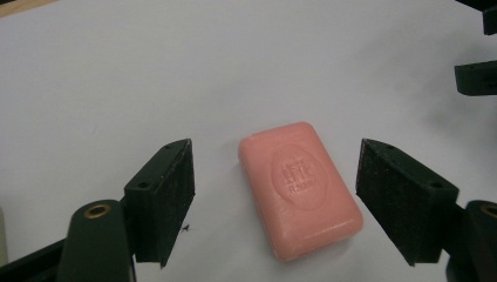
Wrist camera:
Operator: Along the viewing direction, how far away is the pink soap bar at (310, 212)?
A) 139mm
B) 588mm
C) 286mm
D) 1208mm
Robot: A
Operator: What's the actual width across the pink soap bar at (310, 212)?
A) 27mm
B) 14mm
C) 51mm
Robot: C
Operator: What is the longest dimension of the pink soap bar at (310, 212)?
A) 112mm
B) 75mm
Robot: B
